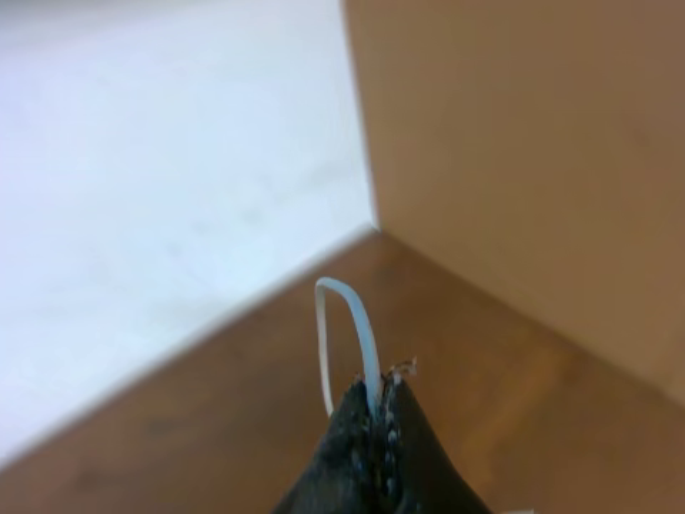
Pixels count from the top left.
Q: Camera distance of the surface at 421,397?
A: 0.471 m, roughly.
Q: Could you estimate how far the surface at 444,70 is from the camera?
A: Close to 0.432 m.
Q: How far are the surface at 444,70 and the surface at 590,466 from each other?
A: Looks like 0.383 m.
